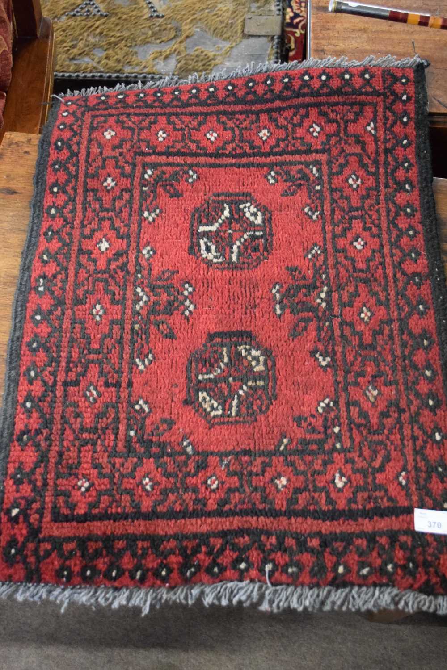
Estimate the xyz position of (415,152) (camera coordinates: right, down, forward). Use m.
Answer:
(0.46, -0.44, 1.29)

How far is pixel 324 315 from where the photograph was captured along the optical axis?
120 centimetres

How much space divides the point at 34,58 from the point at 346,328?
107cm

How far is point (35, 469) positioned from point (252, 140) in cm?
91

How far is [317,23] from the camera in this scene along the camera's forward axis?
1.45 m

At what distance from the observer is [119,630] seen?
1238 mm

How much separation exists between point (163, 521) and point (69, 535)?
19 cm

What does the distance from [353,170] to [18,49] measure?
93 centimetres

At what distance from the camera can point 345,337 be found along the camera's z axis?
1186 mm

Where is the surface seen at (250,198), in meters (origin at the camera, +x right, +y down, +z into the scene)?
(0.07, -0.33, 1.29)

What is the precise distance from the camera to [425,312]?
1.19m

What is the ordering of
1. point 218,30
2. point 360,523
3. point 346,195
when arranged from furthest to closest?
point 218,30
point 346,195
point 360,523

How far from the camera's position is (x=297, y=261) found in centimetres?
124

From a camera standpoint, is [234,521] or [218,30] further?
[218,30]

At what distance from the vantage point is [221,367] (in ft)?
3.84

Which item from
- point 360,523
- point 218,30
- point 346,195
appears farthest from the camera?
point 218,30

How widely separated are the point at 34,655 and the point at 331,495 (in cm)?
79

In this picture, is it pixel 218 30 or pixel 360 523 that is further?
pixel 218 30

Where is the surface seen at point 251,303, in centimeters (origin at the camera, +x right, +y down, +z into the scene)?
(6, -7, 122)

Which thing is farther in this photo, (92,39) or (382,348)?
(92,39)

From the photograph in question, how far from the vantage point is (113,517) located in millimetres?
1079

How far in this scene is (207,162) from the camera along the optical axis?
4.30 feet

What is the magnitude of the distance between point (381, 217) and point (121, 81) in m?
0.85
